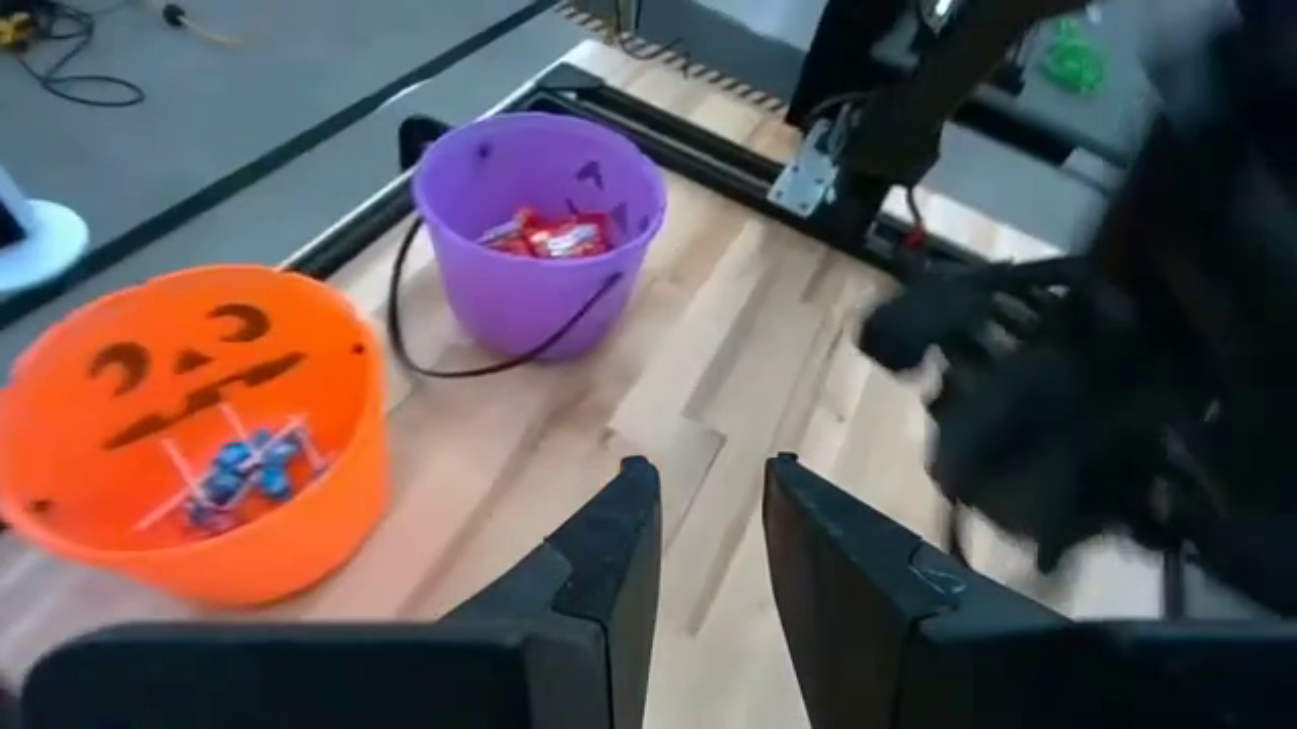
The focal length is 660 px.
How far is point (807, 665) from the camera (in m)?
0.085
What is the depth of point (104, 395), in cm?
37.0
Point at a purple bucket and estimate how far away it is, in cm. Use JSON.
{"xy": [548, 163], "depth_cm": 55.3}
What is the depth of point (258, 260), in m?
1.602
